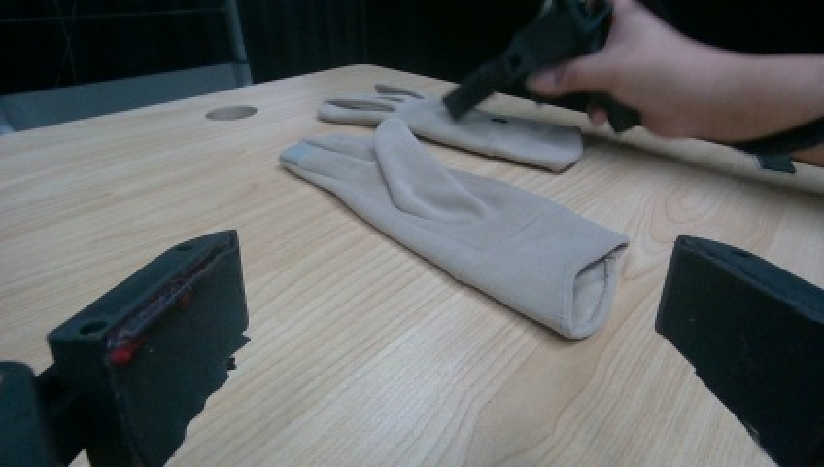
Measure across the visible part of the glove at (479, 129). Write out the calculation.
Physical span ≈ 22.6 cm
Edges: (339, 99), (580, 152)
Apparent span = √((580 - 339)² + (152 - 99)²) = 247 px
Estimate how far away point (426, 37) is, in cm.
83.7
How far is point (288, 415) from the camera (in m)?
0.145
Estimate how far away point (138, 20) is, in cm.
82.9
